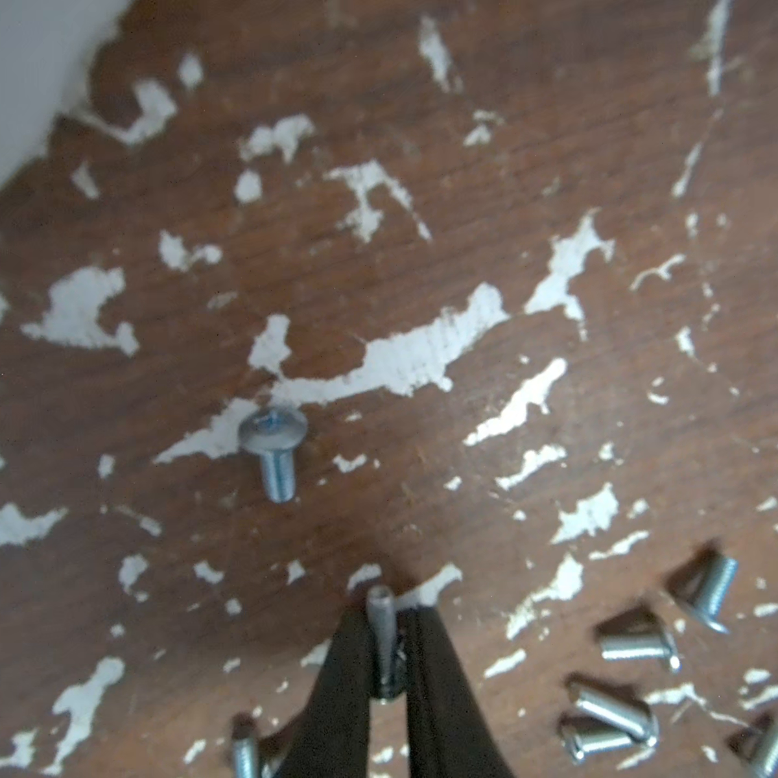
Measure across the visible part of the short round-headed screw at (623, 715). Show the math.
Actual size ≈ 2.5 cm
Edges: (569, 688), (658, 733)
Size in pixels = √((658 − 569)² + (733 − 688)²) = 100 px
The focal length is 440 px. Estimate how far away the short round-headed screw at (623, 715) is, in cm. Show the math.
Distance = focal length × actual size ÷ size in pixels = 440 × 2.5 ÷ 100 = 11.0 cm
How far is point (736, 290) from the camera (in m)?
0.085
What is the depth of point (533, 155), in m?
0.073
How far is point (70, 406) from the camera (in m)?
0.075
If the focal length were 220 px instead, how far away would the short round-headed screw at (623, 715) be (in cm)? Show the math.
Distance = focal length × actual size ÷ size in pixels = 220 × 2.5 ÷ 100 = 5.5 cm
